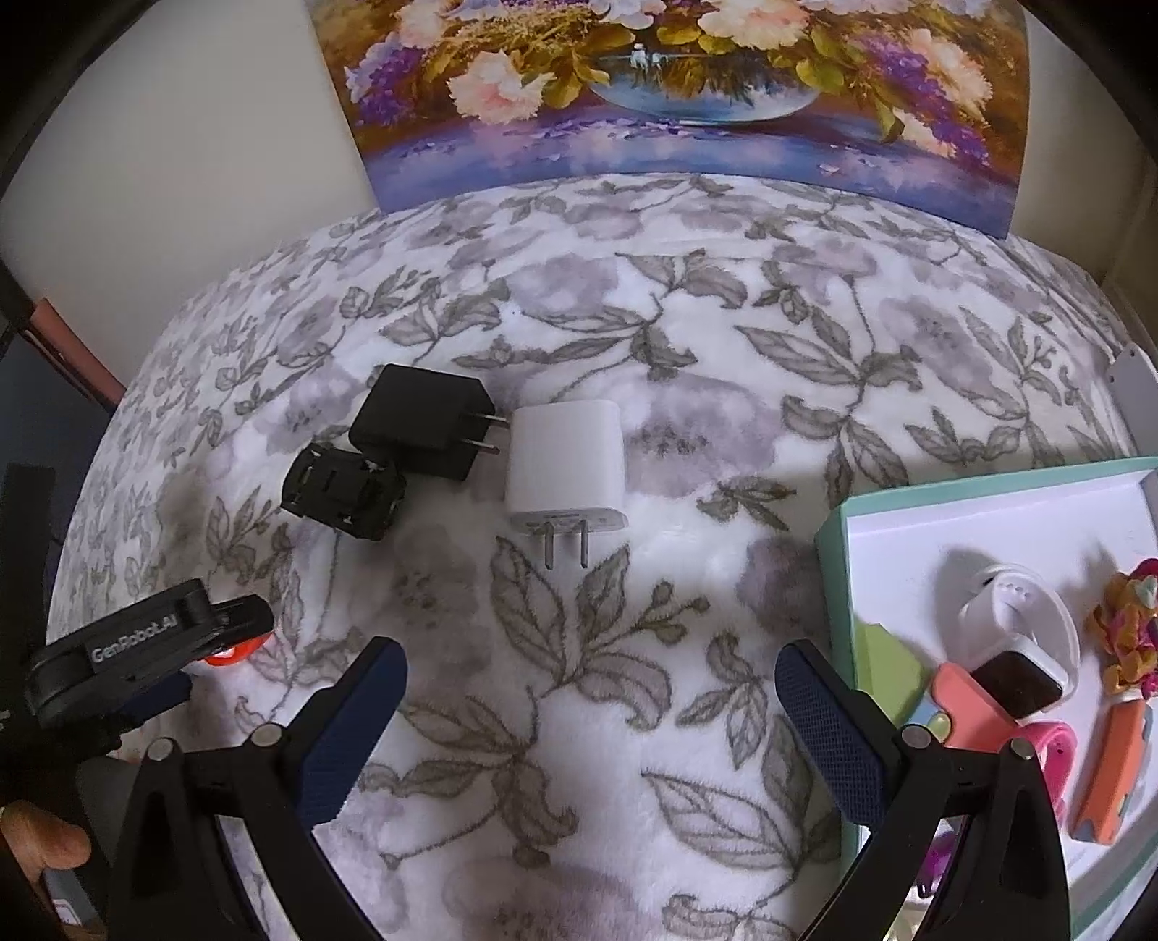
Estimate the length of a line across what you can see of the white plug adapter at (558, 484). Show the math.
True size ≈ 4.0 cm
Opposite edges: (505, 487), (625, 482)
Size in pixels = √((625 − 505)² + (487 − 482)²) = 120 px
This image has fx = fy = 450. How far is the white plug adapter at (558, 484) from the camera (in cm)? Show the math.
Distance = focal length × true size / size in pixels = 450 × 4.0 / 120 = 15.0 cm
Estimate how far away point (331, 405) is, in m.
0.224
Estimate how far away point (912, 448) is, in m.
0.152
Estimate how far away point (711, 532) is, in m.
0.155
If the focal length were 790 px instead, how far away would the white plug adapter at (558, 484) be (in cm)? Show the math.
Distance = focal length × true size / size in pixels = 790 × 4.0 / 120 = 26.3 cm
